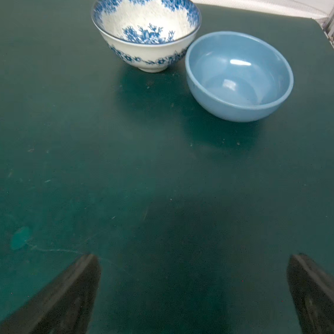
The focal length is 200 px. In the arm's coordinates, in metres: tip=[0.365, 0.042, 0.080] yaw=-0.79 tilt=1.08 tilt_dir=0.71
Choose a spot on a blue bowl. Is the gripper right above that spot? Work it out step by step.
Blue bowl: pixel (238, 75)
Going straight down, the gripper lands at: (178, 279)
Offset right in the picture ≈ 0.069 m
Offset up in the picture ≈ 0.219 m
Picture right, in the arm's axes = (cos(yaw), sin(yaw)) = (cos(-0.79), sin(-0.79)) = (0.704, -0.710)
Picture up, in the arm's axes = (-sin(yaw), cos(yaw)) = (0.710, 0.704)
Move = offset right * picture right + offset up * picture up = 0.069 * (0.704, -0.710) + 0.219 * (0.710, 0.704) = (0.204, 0.105) m
New position = tip + move = (0.365, 0.042) + (0.204, 0.105) = (0.569, 0.147) m
Distance to move = sqrt(0.204^2 + 0.105^2) = 0.229 m
Lined up (within 0.02 m)? 0.229 >= 0.02, so no
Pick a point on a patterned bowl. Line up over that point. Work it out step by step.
Patterned bowl: pixel (146, 26)
Going straight down, the gripper lands at: (178, 279)
Offset right in the picture ≈ -0.057 m
Offset up in the picture ≈ 0.269 m
Picture right, in the arm's axes = (cos(yaw), sin(yaw)) = (cos(-0.79), sin(-0.79)) = (0.704, -0.710)
Picture up, in the arm's axes = (-sin(yaw), cos(yaw)) = (0.710, 0.704)
Move = offset right * picture right + offset up * picture up = -0.057 * (0.704, -0.710) + 0.269 * (0.710, 0.704) = (0.151, 0.230) m
New position = tip + move = (0.365, 0.042) + (0.151, 0.230) = (0.516, 0.272) m
Distance to move = sqrt(0.151^2 + 0.230^2) = 0.275 m
Lined up before moving (within 0.02 m)? 0.275 >= 0.02, so no
